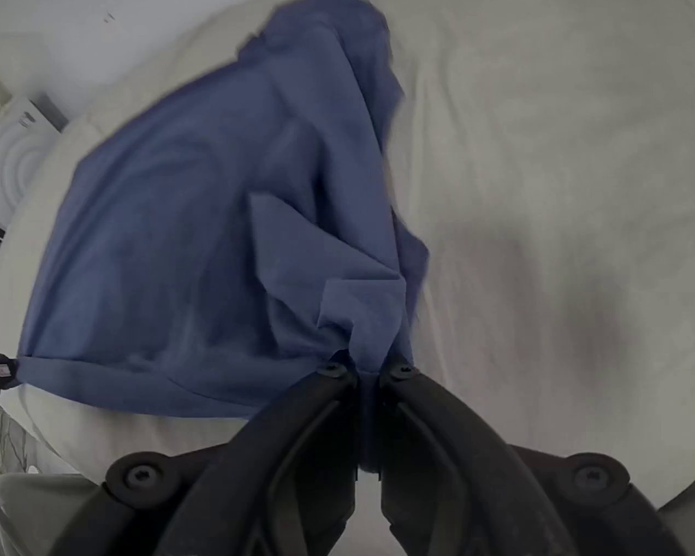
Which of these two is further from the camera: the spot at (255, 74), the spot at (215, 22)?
the spot at (215, 22)
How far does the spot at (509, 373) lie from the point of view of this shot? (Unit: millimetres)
128 mm
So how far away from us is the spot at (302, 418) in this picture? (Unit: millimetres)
77 mm
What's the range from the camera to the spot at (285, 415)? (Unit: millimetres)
77 mm
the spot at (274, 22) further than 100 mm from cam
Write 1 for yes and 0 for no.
1
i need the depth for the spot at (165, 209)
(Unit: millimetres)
250 mm
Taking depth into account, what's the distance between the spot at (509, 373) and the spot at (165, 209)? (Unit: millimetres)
290 mm
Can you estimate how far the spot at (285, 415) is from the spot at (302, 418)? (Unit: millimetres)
5 mm
